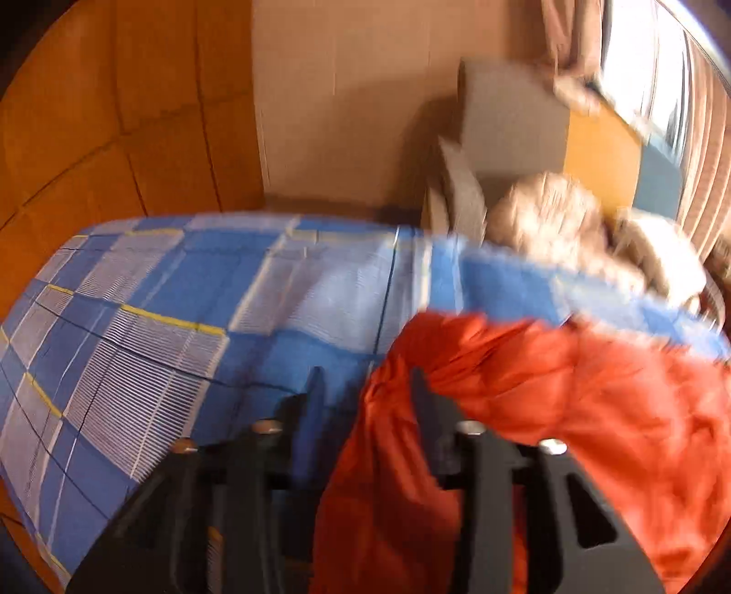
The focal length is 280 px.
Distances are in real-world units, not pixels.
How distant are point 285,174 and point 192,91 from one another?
713 mm

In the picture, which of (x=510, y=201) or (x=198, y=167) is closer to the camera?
(x=510, y=201)

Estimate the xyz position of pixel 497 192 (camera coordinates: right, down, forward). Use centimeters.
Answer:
(43.7, -37.5, 80.4)

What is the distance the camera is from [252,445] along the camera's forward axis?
69 millimetres

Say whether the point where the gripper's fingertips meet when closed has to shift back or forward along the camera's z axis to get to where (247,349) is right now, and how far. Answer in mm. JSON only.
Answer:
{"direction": "forward", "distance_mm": 82}

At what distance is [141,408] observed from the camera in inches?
6.44

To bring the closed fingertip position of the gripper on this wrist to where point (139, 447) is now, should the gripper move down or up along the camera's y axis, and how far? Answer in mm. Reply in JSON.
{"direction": "down", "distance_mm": 71}

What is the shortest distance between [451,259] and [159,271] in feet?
1.156

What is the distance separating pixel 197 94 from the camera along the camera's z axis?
0.708 metres

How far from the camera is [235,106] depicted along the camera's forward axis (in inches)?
37.65

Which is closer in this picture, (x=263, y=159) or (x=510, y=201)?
(x=510, y=201)

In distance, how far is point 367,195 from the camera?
132.9 cm

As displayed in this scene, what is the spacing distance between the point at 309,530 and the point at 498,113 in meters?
1.037

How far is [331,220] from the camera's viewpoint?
354mm

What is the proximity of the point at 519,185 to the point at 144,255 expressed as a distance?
0.860 metres

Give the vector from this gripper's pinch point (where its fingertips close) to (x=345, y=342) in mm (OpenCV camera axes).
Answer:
(-14, -6, 94)

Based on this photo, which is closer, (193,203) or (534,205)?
(534,205)

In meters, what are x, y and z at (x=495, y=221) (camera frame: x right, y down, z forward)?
(0.317, -0.206, 0.610)

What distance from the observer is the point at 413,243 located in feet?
1.075

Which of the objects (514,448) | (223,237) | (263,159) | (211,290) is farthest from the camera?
(263,159)

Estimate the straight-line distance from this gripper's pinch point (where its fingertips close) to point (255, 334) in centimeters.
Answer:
13.0

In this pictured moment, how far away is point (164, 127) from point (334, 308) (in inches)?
38.92

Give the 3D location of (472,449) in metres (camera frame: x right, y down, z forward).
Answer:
(0.030, 0.040, 0.068)

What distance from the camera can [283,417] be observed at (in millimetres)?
86

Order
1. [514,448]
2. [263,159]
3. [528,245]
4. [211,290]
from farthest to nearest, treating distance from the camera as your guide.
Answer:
[263,159] > [528,245] > [211,290] > [514,448]

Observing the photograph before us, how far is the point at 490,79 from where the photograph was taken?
0.621 meters

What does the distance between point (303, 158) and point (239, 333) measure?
130.9cm
